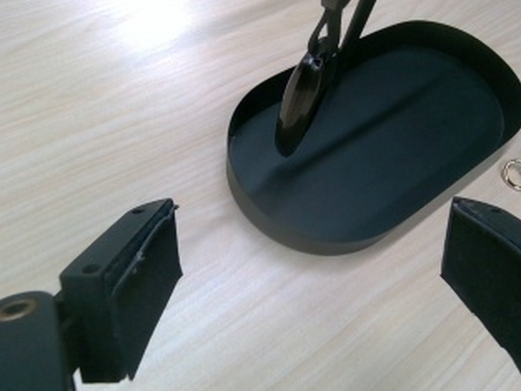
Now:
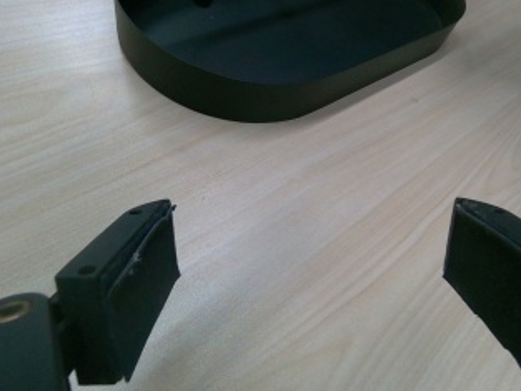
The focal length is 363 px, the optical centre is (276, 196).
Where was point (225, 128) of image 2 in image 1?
[312, 263]
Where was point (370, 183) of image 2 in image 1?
[428, 307]
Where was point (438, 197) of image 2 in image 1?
hidden
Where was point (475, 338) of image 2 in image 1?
out of view
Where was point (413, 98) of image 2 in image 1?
hidden
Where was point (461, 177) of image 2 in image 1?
hidden
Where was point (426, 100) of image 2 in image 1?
hidden
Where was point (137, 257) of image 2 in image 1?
on the gripper
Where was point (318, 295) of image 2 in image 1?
out of view
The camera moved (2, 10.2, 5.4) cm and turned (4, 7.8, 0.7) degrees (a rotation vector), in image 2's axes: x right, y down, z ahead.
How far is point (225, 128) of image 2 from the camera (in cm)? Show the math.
Match in image 1: (312, 263)
Lens distortion: small
With the camera's turn undone = (312, 263) rotated by (-4, -7.8, -0.7) degrees = (264, 289)
Shift in y = 289 - 128 = 161 px
Pixels from centre = 289 - 196 = 93 px
Depth = (focal length × move down - pixels from centre × move ahead) / shift = (363 × 10.2 - 93 × 5.4) / 161 = (3702.6 - 502.2) / 161 = 3200.4 / 161 = 19.9 cm
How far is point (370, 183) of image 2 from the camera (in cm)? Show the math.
Match in image 1: (428, 307)
Lens distortion: small
With the camera's turn undone = (428, 307) rotated by (-4, -7.8, -0.7) degrees = (377, 328)
Shift in y = 328 - 183 = 145 px
Pixels from centre = 328 - 196 = 132 px
Depth = (focal length × move down - pixels from centre × move ahead) / shift = (363 × 10.2 - 132 × 5.4) / 145 = (3702.6 - 712.8) / 145 = 2989.8 / 145 = 20.6 cm
